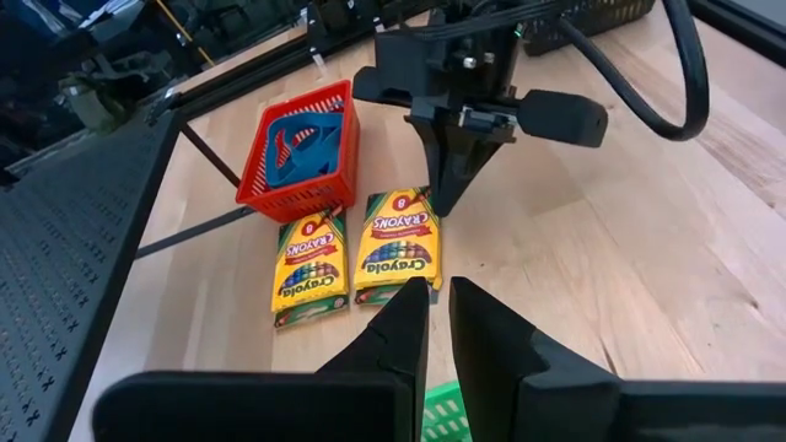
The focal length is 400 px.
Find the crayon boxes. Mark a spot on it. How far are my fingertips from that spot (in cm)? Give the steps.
Where the fingertips would meet: at (433, 294), depth: about 11.0 cm
Crayon boxes: at (369, 253), depth: about 32.0 cm
Ahead = object depth - fingertip depth = 32.0 - 11.0 = 21.0 cm
Right of the fingertips: about -3.2 cm
Down from the fingertips: about 0.4 cm
Distance = sqrt(ahead^2 + right^2 + down^2) = sqrt(21.0^2 + (-3.2)^2 + 0.4^2) = 21.2 cm
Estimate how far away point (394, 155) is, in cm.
40.0
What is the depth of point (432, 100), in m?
0.26
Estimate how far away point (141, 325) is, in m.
0.38
